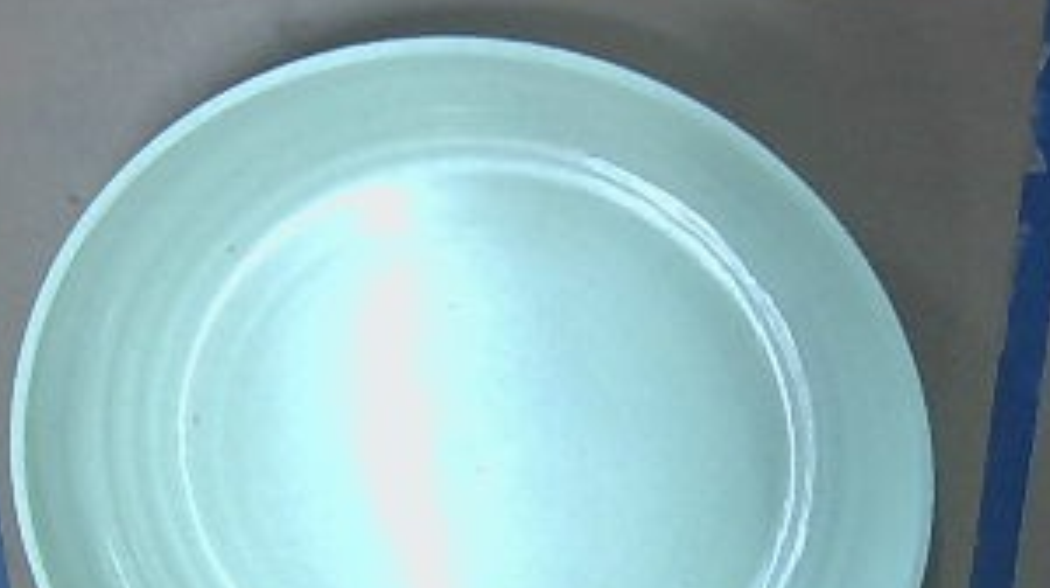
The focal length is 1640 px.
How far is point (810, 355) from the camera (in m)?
0.344
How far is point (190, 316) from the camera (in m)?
0.351
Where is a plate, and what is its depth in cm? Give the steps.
Position in the image: (470, 446)
Endpoints: (12, 463), (932, 463)
Size in pixels = 932 − 12 = 920 px
True size ≈ 19.6 cm
Distance from the camera = focal length × true size / size in pixels = 1640 × 19.6 / 920 = 34.9 cm
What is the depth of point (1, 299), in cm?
36.3
